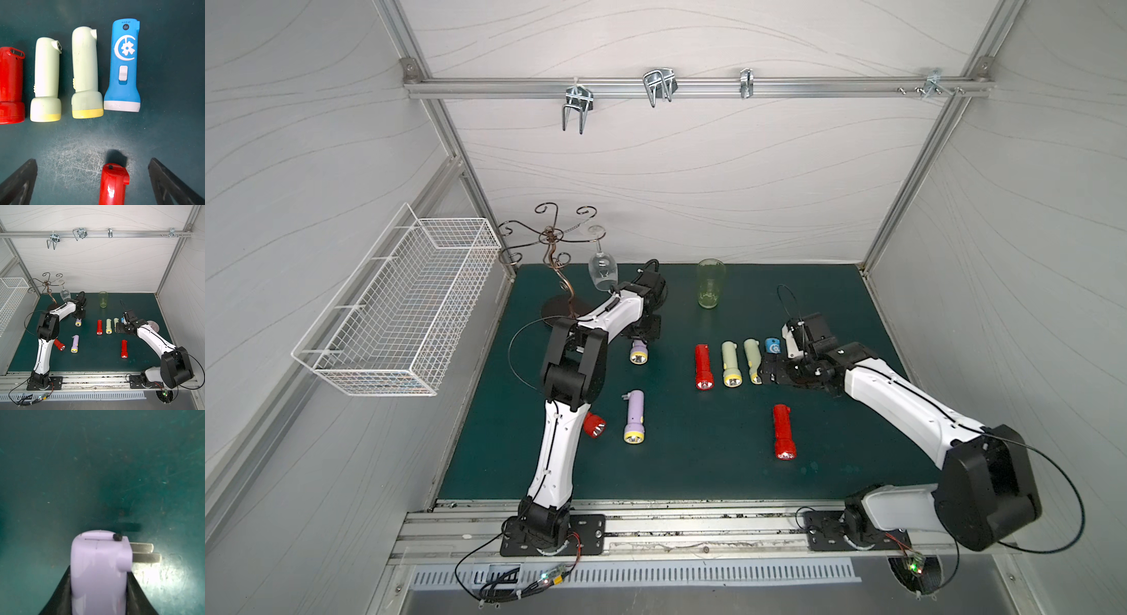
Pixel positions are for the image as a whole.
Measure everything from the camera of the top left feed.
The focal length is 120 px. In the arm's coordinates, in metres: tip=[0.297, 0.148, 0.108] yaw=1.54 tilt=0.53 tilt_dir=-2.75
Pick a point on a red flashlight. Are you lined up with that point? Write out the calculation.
Red flashlight: at (113, 184)
Going straight down, the gripper lands at: (104, 134)
Error right in the image ≈ 0.016 m
Error up in the image ≈ -0.053 m
Image right, in the arm's axes = (cos(yaw), sin(yaw)) = (cos(1.54), sin(1.54)) = (0.031, 1.000)
Image up, in the arm's axes = (-sin(yaw), cos(yaw)) = (-1.000, 0.031)
Move = error right * image right + error up * image up = 0.016 * (0.031, 1.000) + (-0.053) * (-1.000, 0.031) = (0.053, 0.014) m
New position = tip + move = (0.297, 0.148) + (0.053, 0.014) = (0.350, 0.162) m
Length of the move = sqrt(0.053^2 + 0.014^2) = 0.055 m
Lined up (within 0.02 m)? 0.055 >= 0.02, so no
